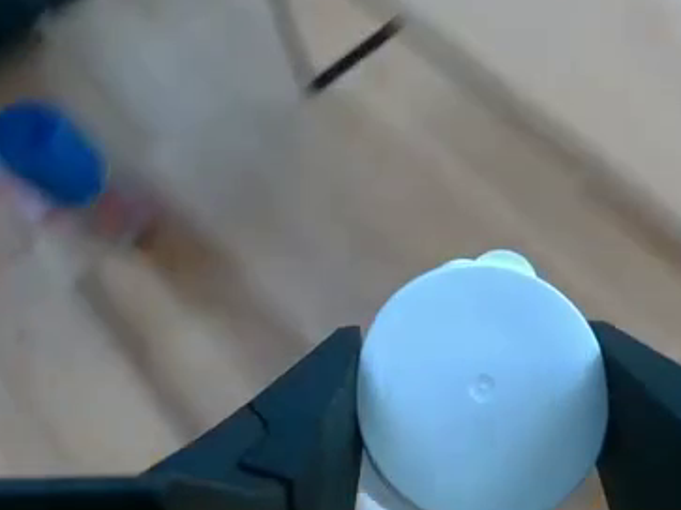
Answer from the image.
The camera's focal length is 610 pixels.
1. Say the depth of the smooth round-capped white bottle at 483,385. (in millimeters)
Looks like 90 millimeters.
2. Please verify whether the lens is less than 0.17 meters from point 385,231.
No.
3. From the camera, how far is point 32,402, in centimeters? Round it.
Depth: 37 centimeters.
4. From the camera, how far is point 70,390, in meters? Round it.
Looks like 0.37 meters.
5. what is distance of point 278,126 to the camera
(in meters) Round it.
The depth is 0.42 meters.
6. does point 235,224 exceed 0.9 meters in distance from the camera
No.
